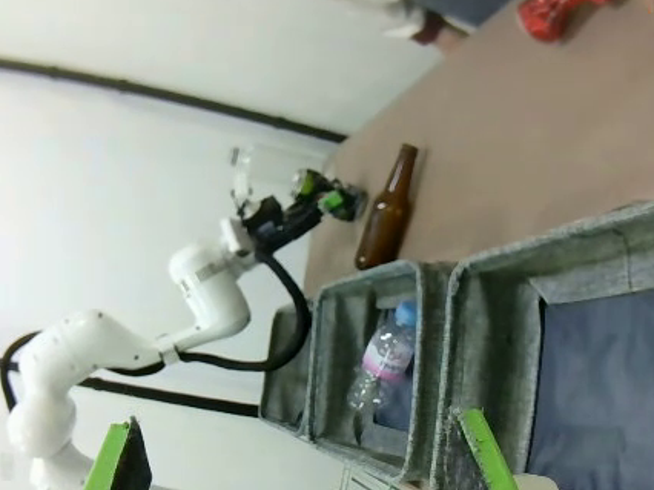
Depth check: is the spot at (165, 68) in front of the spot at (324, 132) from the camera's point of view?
yes
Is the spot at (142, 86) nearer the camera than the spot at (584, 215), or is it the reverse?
the spot at (584, 215)
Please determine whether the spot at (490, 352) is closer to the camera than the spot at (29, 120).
yes
